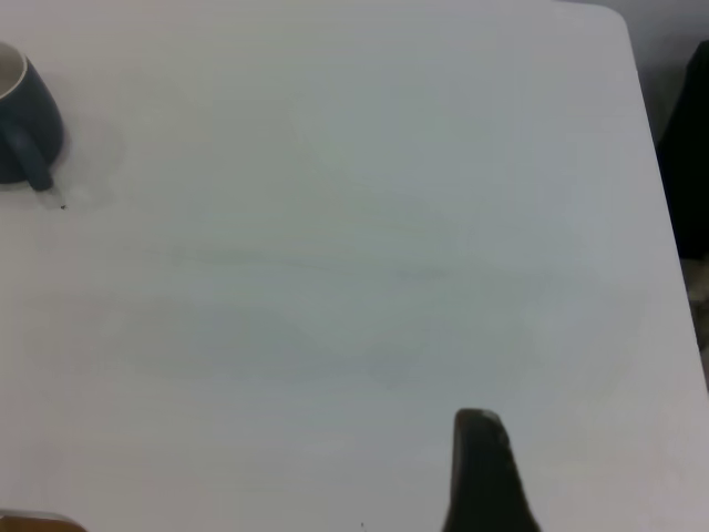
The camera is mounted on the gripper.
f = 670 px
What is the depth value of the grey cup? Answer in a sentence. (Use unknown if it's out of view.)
I'd estimate 514 millimeters.

